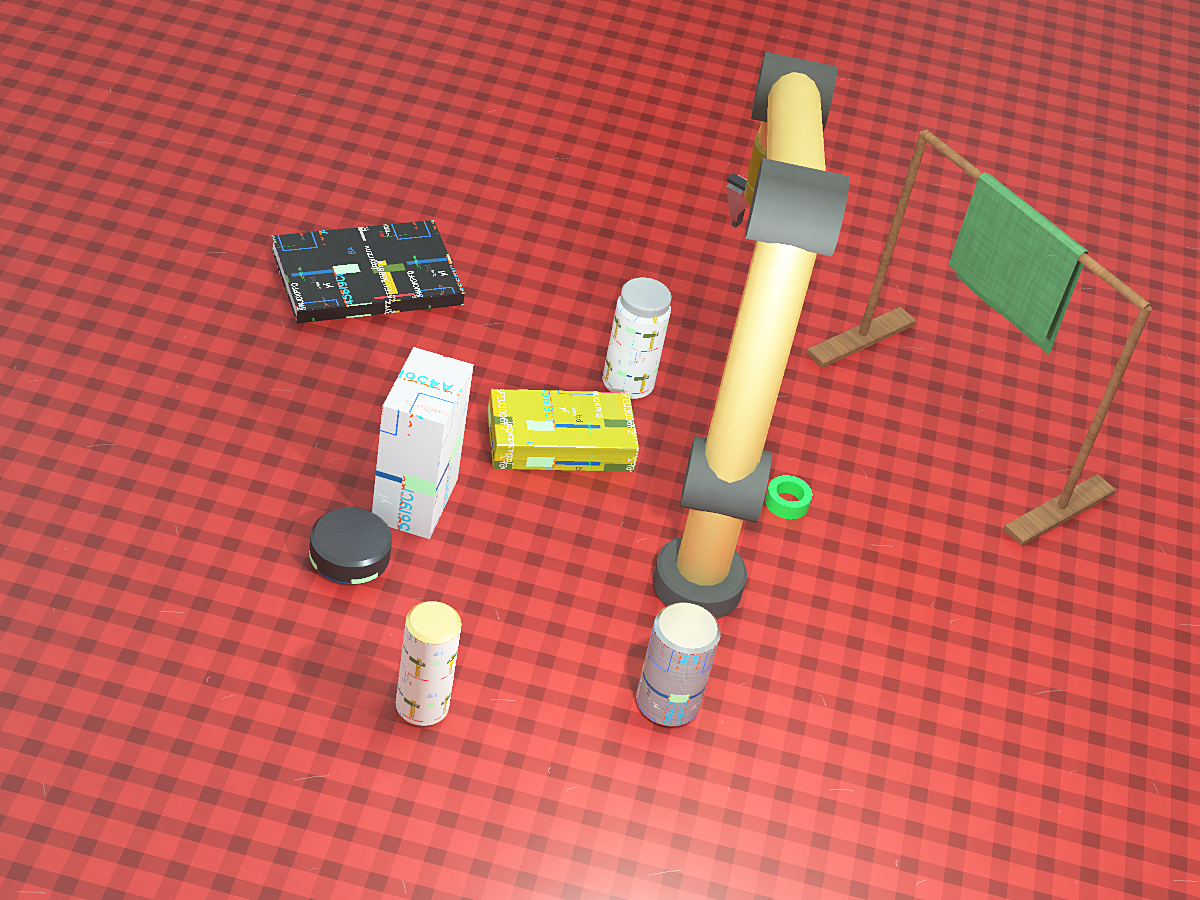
### Estimate the real-world distance between the book at x=366, y=271 and the box at x=421, y=441.
0.43 m.

### What depth would a depth sensor at the camera report for pixel x=811, y=418?
2.49 m.

### I need to know: is the jar at x=637, y=337 over 5 m from the camera? Answer yes or no.
No.

### Which one is more distant from the lens: the book at x=366, y=271 or the box at x=421, y=441?
The book.

### Judge whether pixel x=392, y=811 lies more than 1 m away from the camera. Answer yes or no.
Yes.

